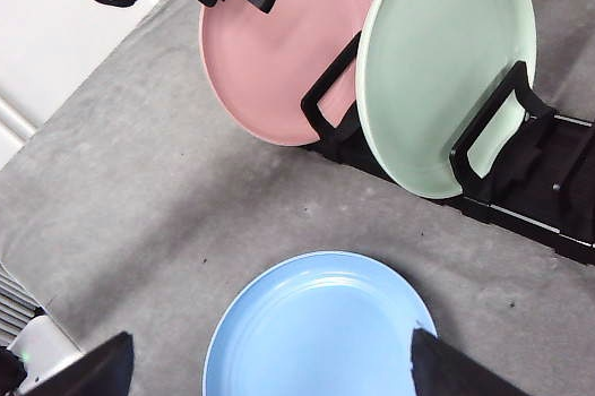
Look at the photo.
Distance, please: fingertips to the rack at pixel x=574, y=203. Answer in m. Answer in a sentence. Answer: Distance is 0.355 m.
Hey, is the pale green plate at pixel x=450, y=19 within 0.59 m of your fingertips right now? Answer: Yes.
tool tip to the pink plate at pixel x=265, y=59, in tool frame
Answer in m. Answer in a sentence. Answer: Move 0.005 m to the left, 0.041 m up and 0.444 m forward.
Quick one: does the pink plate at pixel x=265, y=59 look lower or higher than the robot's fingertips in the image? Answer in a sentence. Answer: The pink plate at pixel x=265, y=59 is higher in the image.
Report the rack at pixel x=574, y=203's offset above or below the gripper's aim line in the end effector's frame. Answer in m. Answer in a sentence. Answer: The up/down offset of the rack at pixel x=574, y=203 from the tool axis, in the end effector's frame, is 0.054 m down.
